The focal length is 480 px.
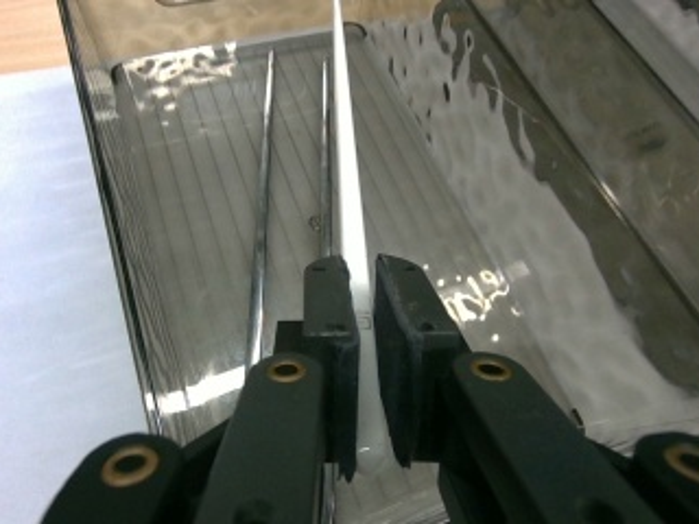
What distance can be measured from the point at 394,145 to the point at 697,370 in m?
0.16

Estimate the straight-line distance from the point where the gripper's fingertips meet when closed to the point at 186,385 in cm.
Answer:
10.4

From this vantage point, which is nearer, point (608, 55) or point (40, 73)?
point (608, 55)

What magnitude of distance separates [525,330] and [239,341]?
125 millimetres

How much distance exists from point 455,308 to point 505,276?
2.9 centimetres

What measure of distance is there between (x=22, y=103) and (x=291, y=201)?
14.7cm

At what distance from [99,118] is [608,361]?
0.646 feet

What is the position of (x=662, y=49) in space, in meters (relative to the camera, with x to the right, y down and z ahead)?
(0.205, -0.140, 0.322)

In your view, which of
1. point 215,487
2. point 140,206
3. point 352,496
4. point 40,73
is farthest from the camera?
point 40,73

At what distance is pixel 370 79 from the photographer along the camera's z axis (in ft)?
0.88

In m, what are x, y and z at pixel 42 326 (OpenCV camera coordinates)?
(-0.124, 0.026, 0.184)

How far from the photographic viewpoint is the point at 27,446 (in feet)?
0.54

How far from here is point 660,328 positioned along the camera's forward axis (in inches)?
6.05

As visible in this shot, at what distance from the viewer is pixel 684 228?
19.3cm

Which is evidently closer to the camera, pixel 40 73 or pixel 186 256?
pixel 186 256

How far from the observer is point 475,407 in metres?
0.06

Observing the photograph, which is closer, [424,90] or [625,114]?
[625,114]

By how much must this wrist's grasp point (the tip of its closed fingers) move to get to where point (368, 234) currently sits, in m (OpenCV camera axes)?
(0.006, -0.020, 0.111)

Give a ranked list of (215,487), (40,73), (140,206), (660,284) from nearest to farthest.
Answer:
(215,487)
(660,284)
(140,206)
(40,73)

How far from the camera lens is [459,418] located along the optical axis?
0.07 metres

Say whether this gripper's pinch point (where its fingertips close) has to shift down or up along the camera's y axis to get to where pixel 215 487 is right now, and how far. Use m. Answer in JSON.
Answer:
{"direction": "down", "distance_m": 0.016}

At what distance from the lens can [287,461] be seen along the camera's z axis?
5.2 centimetres

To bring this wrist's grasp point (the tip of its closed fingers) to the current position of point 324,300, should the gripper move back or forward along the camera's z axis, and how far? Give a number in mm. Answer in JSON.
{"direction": "back", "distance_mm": 24}

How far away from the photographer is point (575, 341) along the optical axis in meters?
0.19

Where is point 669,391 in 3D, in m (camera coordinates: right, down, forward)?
(0.102, 0.042, 0.157)

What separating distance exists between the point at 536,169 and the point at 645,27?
0.757 feet

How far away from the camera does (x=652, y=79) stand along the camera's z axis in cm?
19.2
